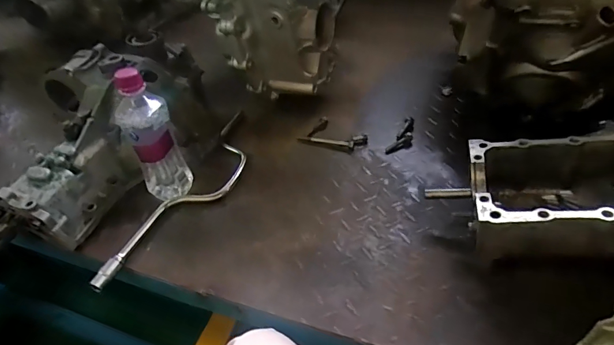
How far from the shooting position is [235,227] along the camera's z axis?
0.560 m

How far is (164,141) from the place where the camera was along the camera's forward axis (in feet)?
1.841

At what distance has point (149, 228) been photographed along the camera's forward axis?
1.890 feet

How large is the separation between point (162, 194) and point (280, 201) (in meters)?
0.185

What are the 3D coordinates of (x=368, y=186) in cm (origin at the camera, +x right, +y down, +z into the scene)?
(9.2, 2.1, 60.4)

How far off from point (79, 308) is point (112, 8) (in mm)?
892

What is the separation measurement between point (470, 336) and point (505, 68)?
376 millimetres

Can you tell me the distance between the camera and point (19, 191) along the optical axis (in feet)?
1.754

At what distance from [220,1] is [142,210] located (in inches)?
13.14

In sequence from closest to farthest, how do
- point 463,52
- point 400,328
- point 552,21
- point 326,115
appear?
point 400,328 → point 552,21 → point 463,52 → point 326,115

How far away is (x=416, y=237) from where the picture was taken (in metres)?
0.528

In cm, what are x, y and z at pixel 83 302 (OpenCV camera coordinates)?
(-68.7, 39.9, 124.0)

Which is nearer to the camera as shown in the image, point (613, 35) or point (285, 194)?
point (613, 35)

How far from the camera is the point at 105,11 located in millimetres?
1005

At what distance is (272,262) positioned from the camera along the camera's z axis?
1.662ft

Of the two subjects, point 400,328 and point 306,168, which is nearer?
point 400,328

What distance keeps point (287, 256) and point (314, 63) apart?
353mm

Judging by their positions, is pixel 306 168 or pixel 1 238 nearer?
pixel 1 238

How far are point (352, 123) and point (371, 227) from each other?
0.243 m

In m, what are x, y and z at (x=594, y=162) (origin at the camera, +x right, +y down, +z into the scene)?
(0.337, -0.011, 0.473)

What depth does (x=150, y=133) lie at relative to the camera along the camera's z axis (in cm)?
53.8

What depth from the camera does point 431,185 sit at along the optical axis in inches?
23.66

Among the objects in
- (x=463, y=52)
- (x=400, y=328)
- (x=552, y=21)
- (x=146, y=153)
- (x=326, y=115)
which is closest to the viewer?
(x=400, y=328)
